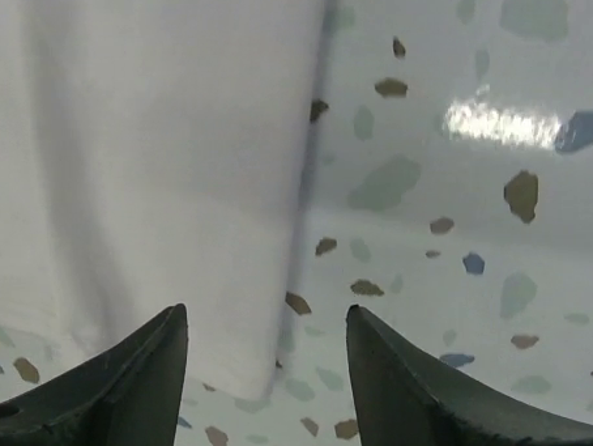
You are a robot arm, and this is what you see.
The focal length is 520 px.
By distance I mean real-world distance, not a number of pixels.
Prompt: How far from pixel 179,25 is pixel 431,389?
Response: 14.1cm

Prompt: Looking at this photo, what's the depth of pixel 507,249?
Response: 19.0cm

Prompt: please estimate depth for pixel 179,25
Response: 17.1cm

Prompt: what depth is pixel 459,73 at
Response: 16.5cm

Prompt: Pixel 354,272 — depth?
Response: 20.6cm

